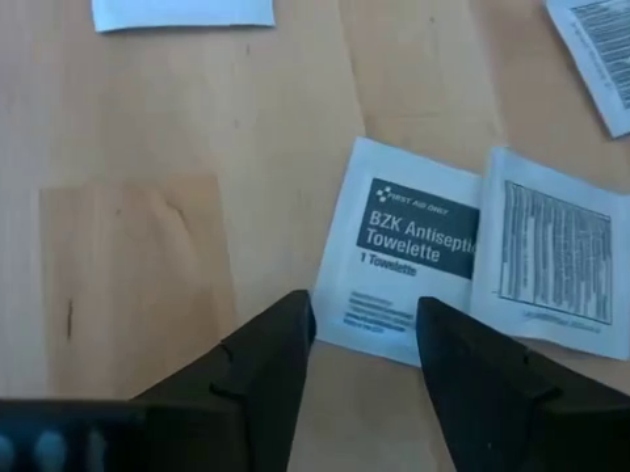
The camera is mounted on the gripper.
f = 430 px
Prompt: Length of the straight line joining the point at x=334, y=234 and the white towelette packet at x=411, y=256?
Response: Around 2cm.

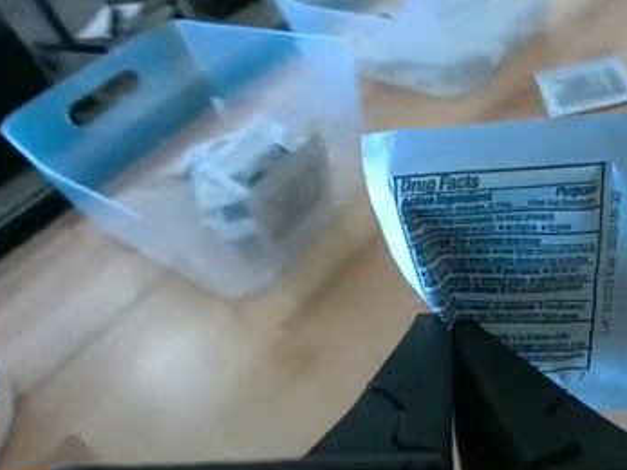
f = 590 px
Prompt: Length of the straight line joining the point at x=606, y=80 and the square white printed packet at x=532, y=264?
Response: Around 30cm.

